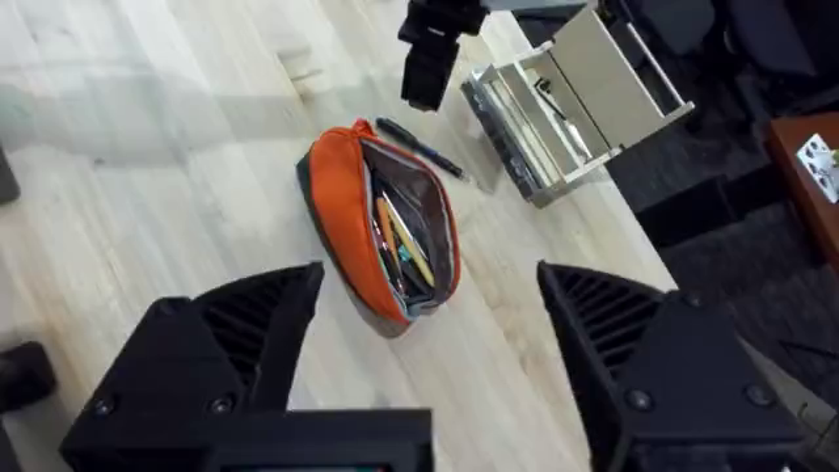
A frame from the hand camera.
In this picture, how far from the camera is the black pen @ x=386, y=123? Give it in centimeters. 60.3 centimeters
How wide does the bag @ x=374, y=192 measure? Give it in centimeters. 14.0 centimeters
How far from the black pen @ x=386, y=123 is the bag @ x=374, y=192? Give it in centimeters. 11.9 centimeters
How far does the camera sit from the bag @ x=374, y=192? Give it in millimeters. 528 millimeters
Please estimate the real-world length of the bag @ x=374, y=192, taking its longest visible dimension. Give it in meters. 0.218 meters
